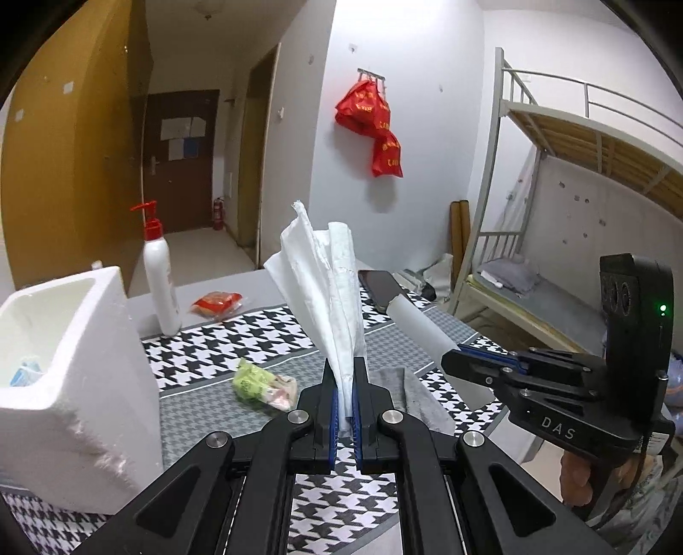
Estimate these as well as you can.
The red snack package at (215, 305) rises 27 millimeters from the work surface.
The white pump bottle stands 165 millimeters high.
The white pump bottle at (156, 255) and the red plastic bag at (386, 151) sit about 1416 millimeters from each other.
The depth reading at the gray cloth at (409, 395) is 284 millimeters.
